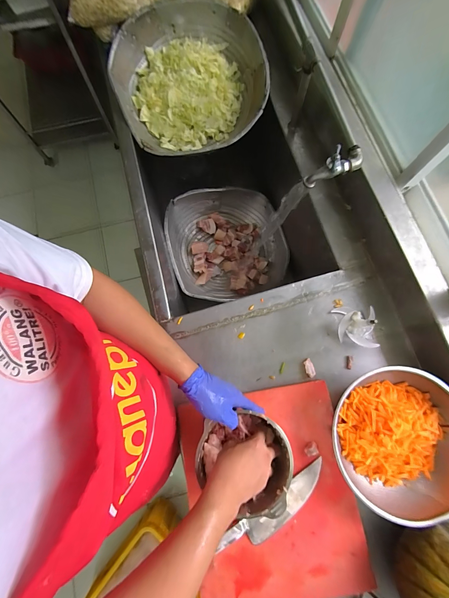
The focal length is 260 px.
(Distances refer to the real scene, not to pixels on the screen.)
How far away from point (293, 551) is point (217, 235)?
0.969 meters

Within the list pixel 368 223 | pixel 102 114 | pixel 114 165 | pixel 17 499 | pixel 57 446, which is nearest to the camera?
pixel 17 499

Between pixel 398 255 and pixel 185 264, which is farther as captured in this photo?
pixel 185 264

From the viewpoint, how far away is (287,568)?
53.1cm

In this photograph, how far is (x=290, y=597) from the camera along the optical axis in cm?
52.1

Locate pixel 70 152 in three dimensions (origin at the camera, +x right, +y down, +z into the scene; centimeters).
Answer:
(-104.9, -99.7, 175.5)

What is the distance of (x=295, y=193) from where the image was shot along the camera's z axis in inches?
24.06

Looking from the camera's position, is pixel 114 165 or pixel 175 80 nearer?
pixel 175 80

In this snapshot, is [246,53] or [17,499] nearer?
[17,499]

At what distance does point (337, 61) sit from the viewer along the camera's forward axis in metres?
0.755

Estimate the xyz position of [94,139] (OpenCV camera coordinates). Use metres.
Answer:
(-0.866, -1.069, 1.725)

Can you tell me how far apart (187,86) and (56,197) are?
1456 mm

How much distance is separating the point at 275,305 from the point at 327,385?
223 mm

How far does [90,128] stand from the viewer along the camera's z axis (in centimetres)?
160.9

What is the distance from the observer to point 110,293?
0.429 metres

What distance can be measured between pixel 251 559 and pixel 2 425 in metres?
0.577

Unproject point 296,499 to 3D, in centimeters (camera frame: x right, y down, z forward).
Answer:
(14.6, 40.5, 54.3)

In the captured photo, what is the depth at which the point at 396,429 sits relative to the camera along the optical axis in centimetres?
54.0

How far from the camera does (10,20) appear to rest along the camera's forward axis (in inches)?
40.76

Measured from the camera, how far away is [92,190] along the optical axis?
1.765 meters

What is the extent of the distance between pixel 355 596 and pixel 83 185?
2218mm

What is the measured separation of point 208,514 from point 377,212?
685 mm

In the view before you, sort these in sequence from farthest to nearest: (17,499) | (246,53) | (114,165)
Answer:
(114,165) → (246,53) → (17,499)
